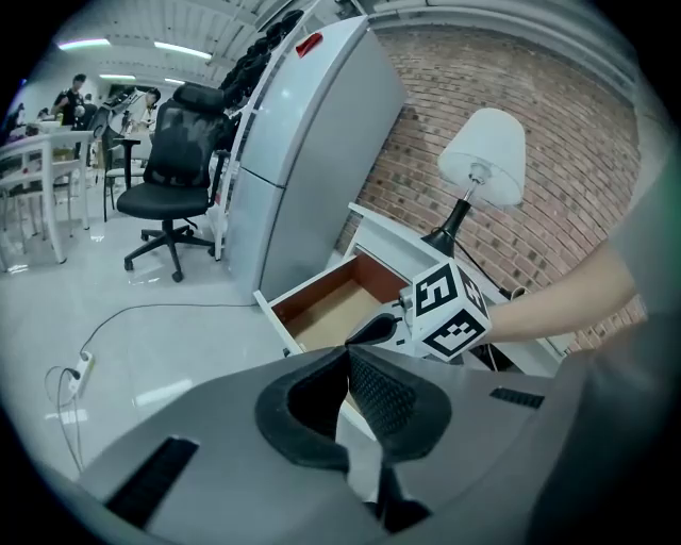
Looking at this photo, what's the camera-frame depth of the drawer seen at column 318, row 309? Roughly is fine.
About 17 inches.
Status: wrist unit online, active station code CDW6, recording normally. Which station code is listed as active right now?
The active station code is CDW6.
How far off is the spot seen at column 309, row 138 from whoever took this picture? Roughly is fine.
About 20 inches.
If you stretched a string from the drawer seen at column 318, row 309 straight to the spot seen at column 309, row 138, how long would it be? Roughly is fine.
About 24 inches.
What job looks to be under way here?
Opening or closing a drawer
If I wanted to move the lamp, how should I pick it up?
Hold it by its dark base rather than the white shade, and mind the cord.
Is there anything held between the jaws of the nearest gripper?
No, its black jaws don't appear to be holding anything.
